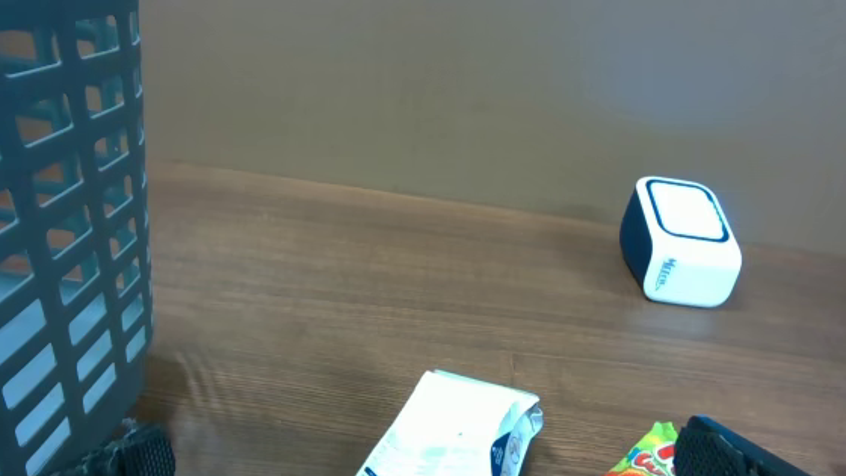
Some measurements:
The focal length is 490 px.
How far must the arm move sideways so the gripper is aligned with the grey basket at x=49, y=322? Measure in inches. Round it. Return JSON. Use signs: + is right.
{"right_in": -6}
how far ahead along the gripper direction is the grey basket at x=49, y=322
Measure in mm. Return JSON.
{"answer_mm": 93}
